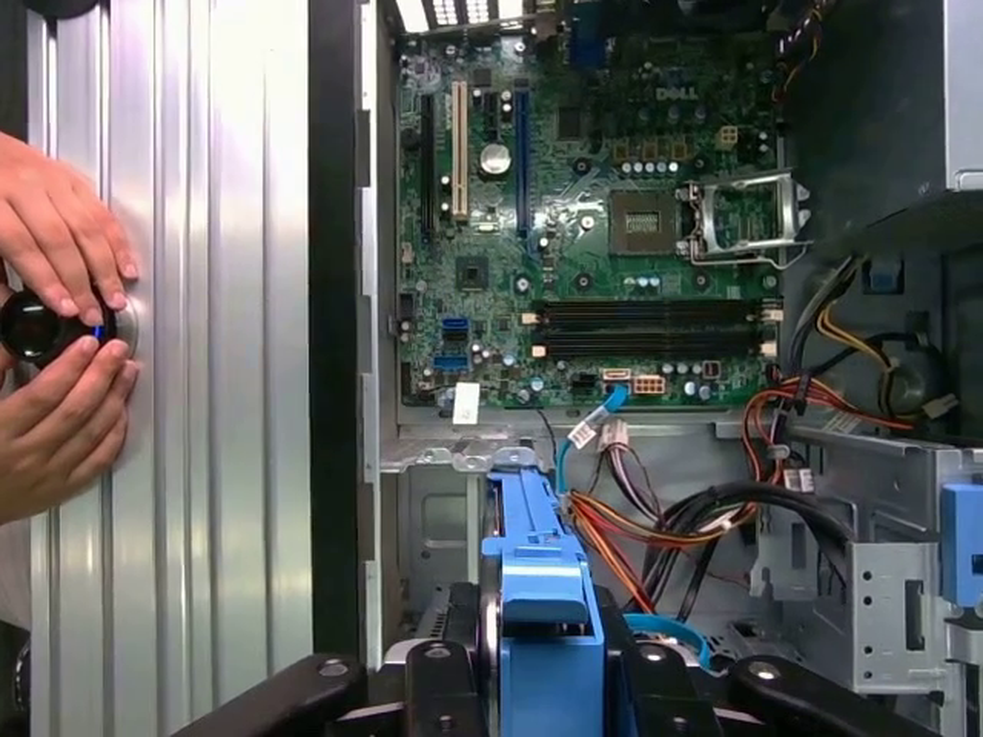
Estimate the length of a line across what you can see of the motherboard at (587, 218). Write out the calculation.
Real size ≈ 23.0 cm
Endpoints: (586, 404), (589, 49)
Size in pixels = √((589 - 586)² + (404 - 49)²) = 355 px
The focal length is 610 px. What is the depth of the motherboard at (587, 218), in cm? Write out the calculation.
Depth = focal length · real size / size in pixels = 610 · 23.0 / 355 = 39.5 cm
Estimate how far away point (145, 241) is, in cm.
42.7
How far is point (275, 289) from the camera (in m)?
0.424
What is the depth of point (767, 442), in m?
0.376
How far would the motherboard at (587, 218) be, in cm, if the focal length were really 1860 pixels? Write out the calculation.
Depth = focal length · real size / size in pixels = 1860 · 23.0 / 355 = 120.5 cm
